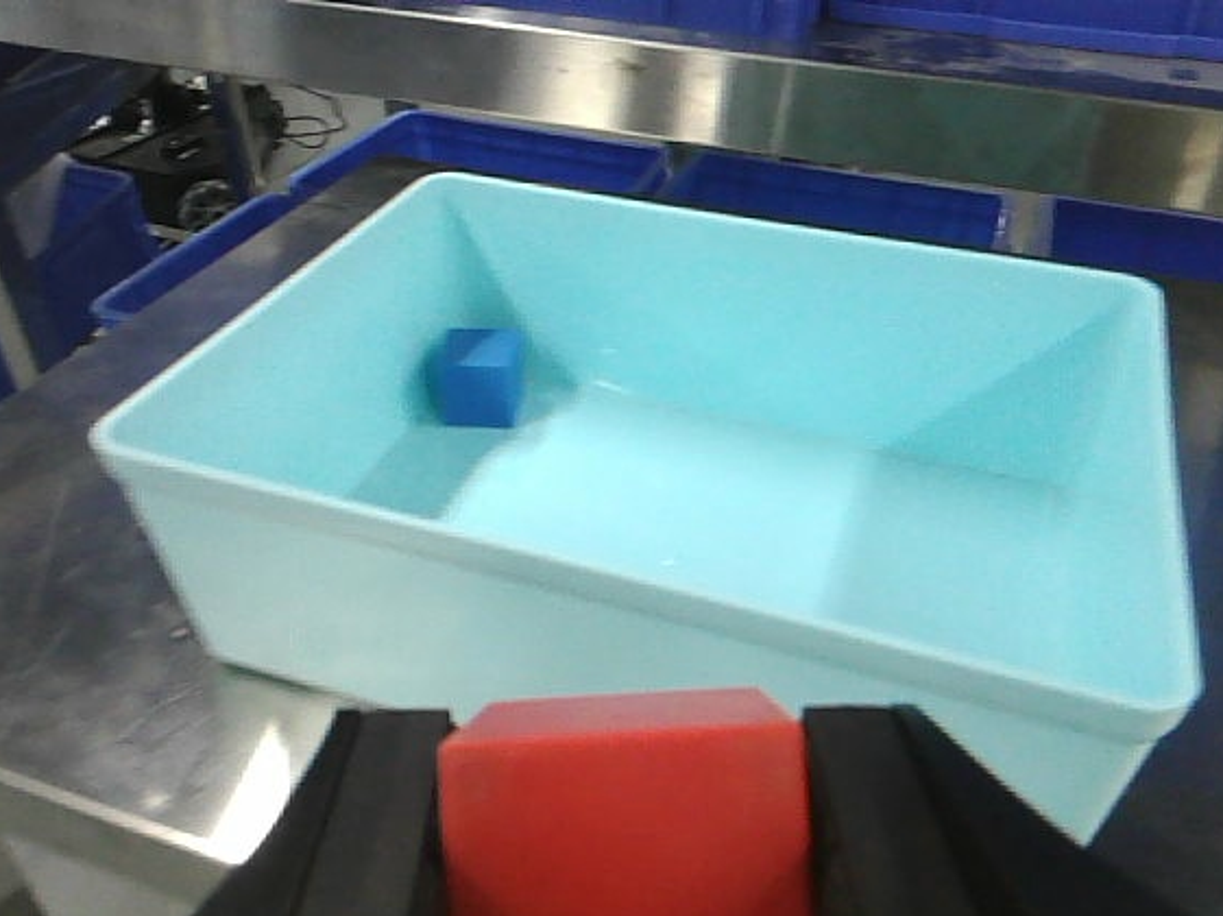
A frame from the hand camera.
**Question:** If you crop this photo from the bottom edge upward, is the blue cube @ column 478, row 360 the last of the two to be cut away, compared with the red cube @ column 628, row 829?
**Answer:** yes

**Question:** Would it be a mistake to say the blue cube @ column 478, row 360 is farther from the camera than the red cube @ column 628, row 829?
**Answer:** no

**Question:** Is the claim 'the blue bin @ column 822, row 206 is not on the left side of the photo' correct?
**Answer:** yes

